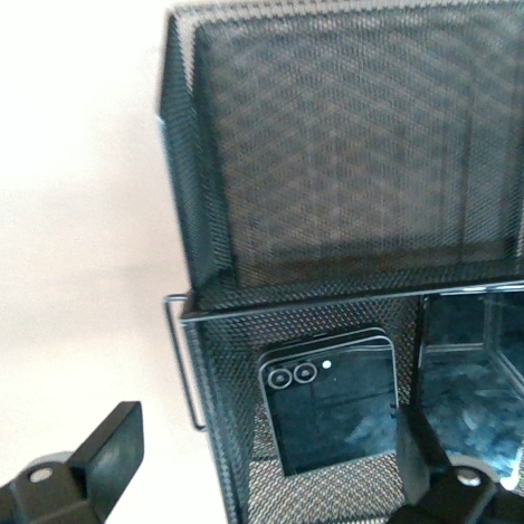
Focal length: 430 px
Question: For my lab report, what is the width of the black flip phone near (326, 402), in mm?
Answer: That'd be about 71 mm.

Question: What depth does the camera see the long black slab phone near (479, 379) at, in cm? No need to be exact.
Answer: I'd estimate 24 cm.

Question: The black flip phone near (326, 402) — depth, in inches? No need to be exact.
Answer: Roughly 9 in from the viewpoint.

